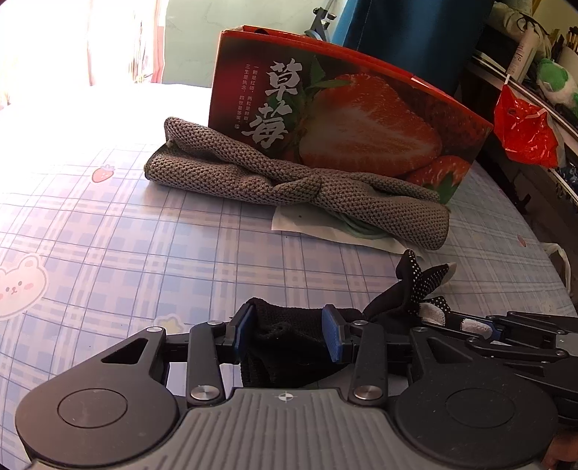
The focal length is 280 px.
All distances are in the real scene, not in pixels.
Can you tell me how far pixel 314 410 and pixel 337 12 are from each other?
188.3 cm

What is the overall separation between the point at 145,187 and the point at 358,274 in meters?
0.205

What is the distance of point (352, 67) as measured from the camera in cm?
20.5

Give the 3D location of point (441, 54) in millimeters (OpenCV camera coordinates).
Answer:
(308, -369, 406)

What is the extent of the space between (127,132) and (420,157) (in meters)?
0.351

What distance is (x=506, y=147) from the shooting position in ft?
1.236

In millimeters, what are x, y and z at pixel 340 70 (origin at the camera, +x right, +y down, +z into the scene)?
(45, -143, 207)

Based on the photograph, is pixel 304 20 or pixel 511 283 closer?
pixel 511 283

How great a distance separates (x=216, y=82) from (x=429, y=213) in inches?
8.95

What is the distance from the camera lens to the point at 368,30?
1.332ft

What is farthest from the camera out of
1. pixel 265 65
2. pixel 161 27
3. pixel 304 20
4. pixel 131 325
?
pixel 304 20

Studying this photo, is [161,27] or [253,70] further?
[161,27]

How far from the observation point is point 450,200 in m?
0.360

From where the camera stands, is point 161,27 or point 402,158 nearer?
point 402,158

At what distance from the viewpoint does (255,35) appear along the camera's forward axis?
18.1 centimetres

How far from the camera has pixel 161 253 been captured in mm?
187

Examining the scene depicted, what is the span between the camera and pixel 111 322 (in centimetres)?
14.1

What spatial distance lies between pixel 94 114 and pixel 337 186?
0.372m

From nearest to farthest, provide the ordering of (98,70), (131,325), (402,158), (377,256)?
(131,325) → (377,256) → (402,158) → (98,70)

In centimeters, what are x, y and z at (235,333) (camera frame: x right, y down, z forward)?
(-2.0, 3.7, 10.0)

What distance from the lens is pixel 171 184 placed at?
225mm

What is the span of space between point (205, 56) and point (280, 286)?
1.999 metres

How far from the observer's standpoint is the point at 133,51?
56.7 cm
